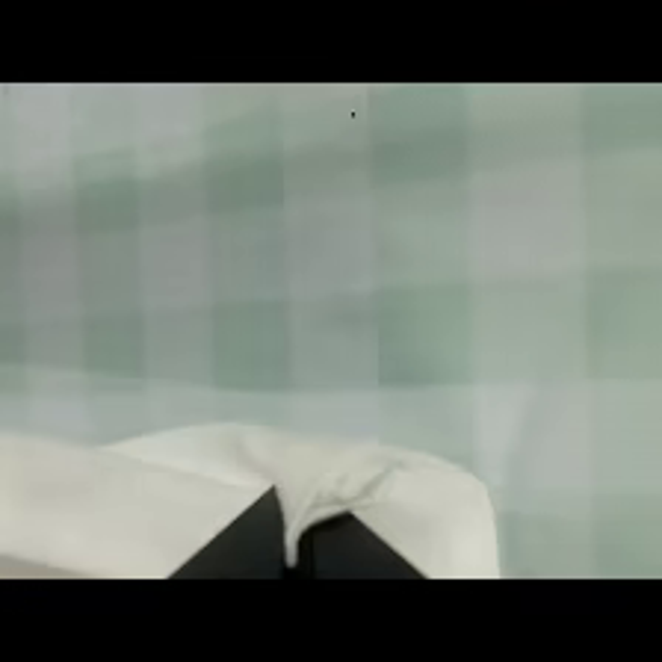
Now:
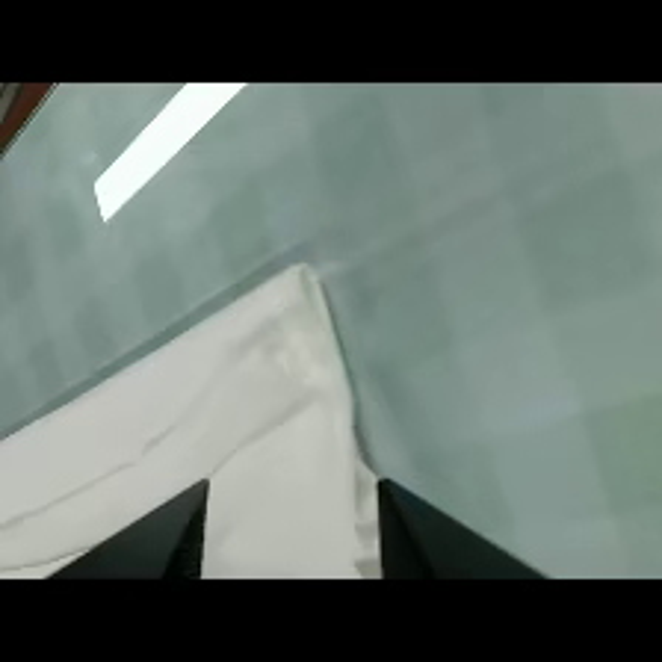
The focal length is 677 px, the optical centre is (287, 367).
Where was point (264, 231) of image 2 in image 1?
[458, 363]
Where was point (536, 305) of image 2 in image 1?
out of view
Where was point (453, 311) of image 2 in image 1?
out of view
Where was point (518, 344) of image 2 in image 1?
out of view
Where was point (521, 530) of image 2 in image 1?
out of view
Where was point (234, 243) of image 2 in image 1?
[403, 357]
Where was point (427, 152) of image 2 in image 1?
out of view
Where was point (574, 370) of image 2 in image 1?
out of view
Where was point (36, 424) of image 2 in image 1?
out of view
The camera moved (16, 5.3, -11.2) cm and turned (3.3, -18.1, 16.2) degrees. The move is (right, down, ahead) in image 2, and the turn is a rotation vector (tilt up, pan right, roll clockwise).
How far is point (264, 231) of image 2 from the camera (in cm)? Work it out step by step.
Same point in image 1: (458, 363)
Lens distortion: small
With the camera's turn undone = (458, 363) rotated by (-3.3, 18.1, -16.2) degrees = (707, 316)
Shift in x = 707 − 264 = 443 px
Pixels from centre = 707 − 287 = 420 px
Depth = (focal length × move right − pixels from centre × move ahead) ÷ shift = (677 × 16 − 420 × (-11.2)) ÷ 443 = (10832 − (-4704)) ÷ 443 = 15536 ÷ 443 = 35.1 cm
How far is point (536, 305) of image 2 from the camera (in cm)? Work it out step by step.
Same point in image 1: out of view, so can't triangulate
Depth by eye ≈ 26.6 cm
